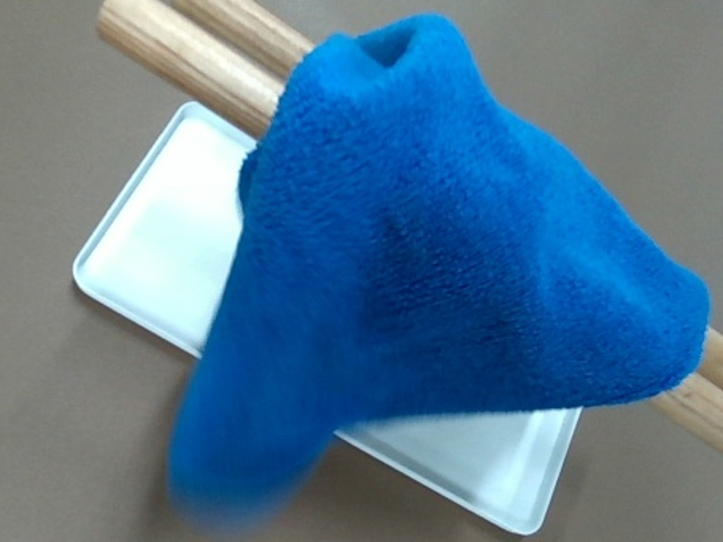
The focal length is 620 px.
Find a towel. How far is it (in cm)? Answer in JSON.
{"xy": [433, 266], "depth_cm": 14.9}
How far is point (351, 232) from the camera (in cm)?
14.4
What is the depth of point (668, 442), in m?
0.321
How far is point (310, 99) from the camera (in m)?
0.135
